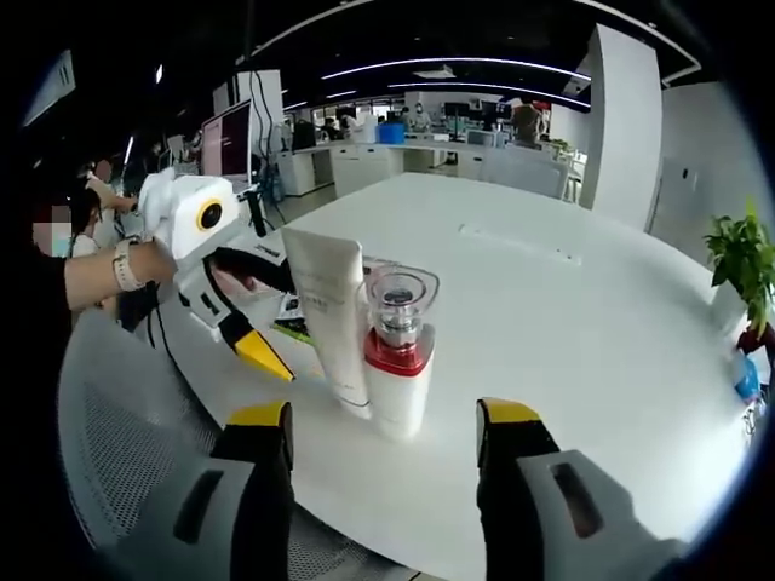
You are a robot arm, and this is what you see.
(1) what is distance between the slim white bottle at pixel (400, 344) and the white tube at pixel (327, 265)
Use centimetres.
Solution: 5.7 cm
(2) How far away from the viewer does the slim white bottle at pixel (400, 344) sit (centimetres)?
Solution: 13.3 cm
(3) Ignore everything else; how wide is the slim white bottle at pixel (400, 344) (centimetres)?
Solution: 4.0 cm
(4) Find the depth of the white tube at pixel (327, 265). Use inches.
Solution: 5.3 in
